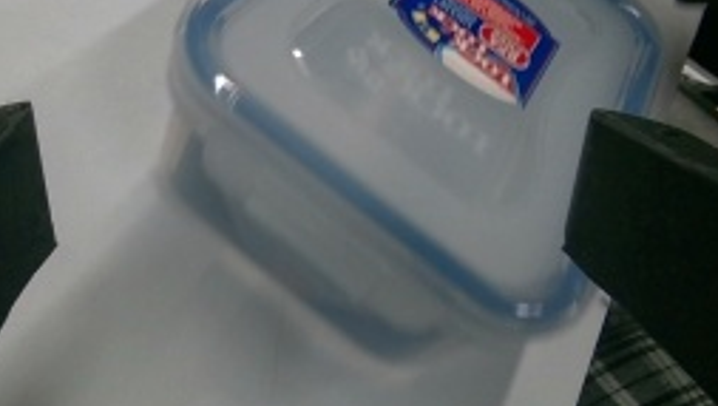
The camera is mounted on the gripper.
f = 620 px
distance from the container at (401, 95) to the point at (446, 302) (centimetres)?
~4.1 cm
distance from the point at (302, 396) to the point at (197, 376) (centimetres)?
~2.4 cm
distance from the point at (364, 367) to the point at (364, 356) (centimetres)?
~0.3 cm
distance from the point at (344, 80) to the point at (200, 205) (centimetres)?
~5.3 cm
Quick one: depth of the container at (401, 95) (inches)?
About 4.9 in.
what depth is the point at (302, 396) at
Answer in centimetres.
It's 13.9 cm away.
